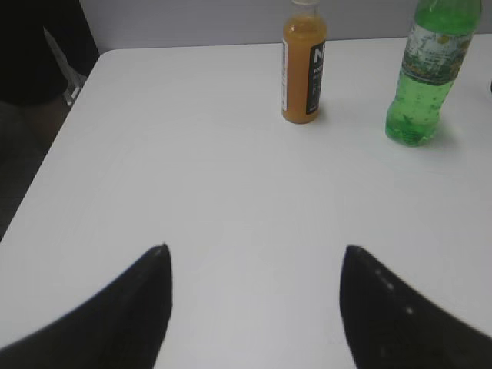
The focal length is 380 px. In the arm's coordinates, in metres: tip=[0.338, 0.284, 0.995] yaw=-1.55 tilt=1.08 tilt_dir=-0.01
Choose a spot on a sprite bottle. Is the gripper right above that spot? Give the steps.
Sprite bottle: at (444, 24)
Where the gripper would land: below the image
Gap right in the image ≈ 0.176 m
Gap up in the image ≈ 0.276 m
Image right, in the arm's axes = (cos(yaw), sin(yaw)) = (cos(-1.55), sin(-1.55)) = (0.021, -1.000)
Image up, in the arm's axes = (-sin(yaw), cos(yaw)) = (1.000, 0.021)
Move = gap right × image right + gap up × image up = 0.176 × (0.021, -1.000) + 0.276 × (1.000, 0.021) = (0.280, -0.170) m
Goal = tip + move = (0.338, 0.284) + (0.280, -0.170) = (0.618, 0.114) m
Length of the move = √(0.280² + (-0.170)²) = 0.328 m
Lined up (within 0.02 m)? 0.328 ≥ 0.02, so no
